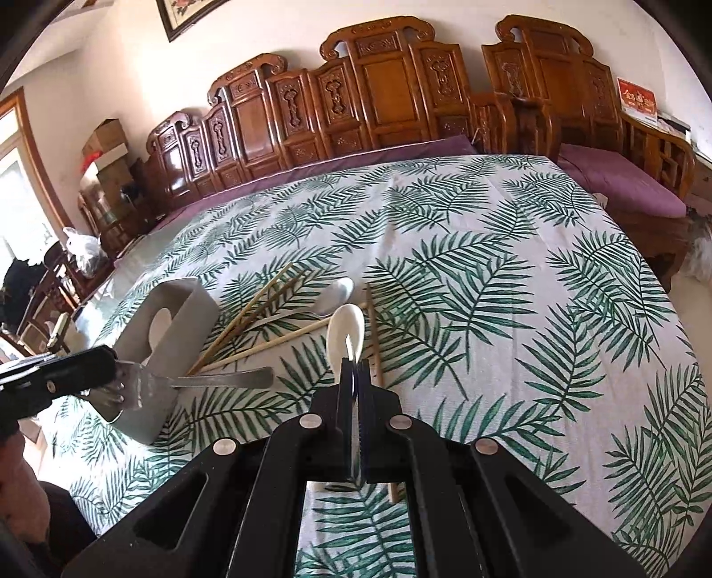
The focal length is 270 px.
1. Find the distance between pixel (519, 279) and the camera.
9.2in
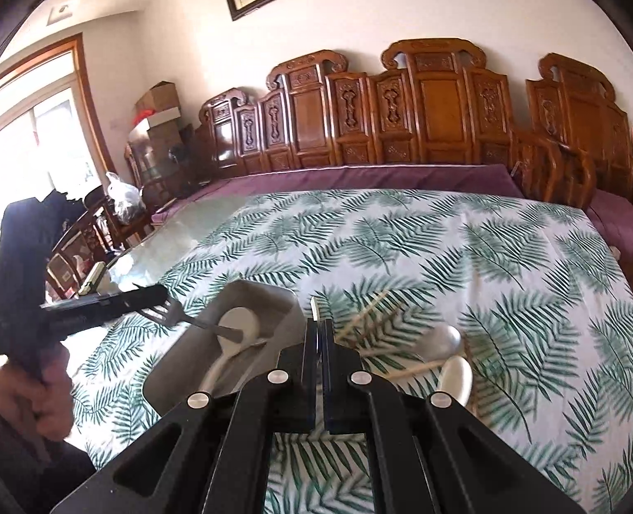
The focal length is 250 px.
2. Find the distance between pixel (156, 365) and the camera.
9.3in
